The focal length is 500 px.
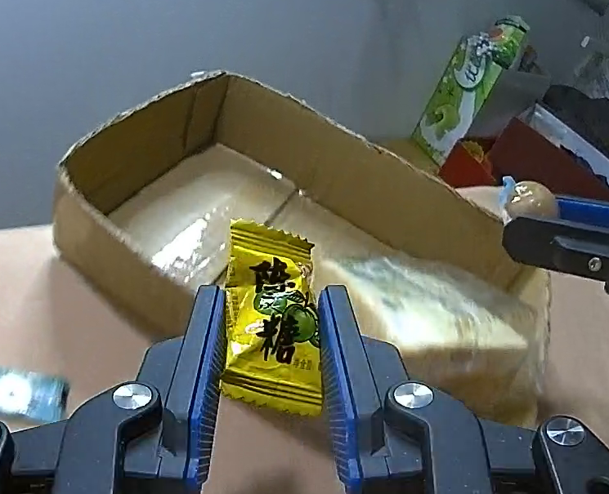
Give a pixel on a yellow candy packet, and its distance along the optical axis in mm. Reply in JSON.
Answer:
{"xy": [270, 319], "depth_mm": 113}

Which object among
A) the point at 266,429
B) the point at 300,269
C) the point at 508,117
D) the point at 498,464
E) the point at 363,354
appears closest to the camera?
the point at 498,464

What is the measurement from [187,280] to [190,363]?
0.618ft

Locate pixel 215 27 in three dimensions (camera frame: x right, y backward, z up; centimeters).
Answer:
(-12.1, -63.1, 29.8)

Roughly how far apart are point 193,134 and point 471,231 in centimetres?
20.2

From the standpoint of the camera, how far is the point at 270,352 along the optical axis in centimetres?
10.9

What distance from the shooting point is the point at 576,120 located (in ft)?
3.195

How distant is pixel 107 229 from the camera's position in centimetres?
20.8

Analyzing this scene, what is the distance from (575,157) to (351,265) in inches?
32.79

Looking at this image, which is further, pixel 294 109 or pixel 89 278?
pixel 294 109

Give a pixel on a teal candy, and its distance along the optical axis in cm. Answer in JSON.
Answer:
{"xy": [13, 390], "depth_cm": 19.5}

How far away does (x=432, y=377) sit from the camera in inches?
7.56

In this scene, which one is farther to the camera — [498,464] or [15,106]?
[15,106]

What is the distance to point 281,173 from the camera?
361 mm

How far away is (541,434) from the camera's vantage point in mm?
69

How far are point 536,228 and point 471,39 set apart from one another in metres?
0.769

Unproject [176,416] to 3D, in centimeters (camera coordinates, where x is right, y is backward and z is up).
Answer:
(-2.0, -7.6, -2.8)

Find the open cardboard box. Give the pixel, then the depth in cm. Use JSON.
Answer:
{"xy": [152, 156], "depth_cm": 30.4}

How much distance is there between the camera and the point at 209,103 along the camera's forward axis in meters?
0.334

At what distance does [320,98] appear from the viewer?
82.1 cm
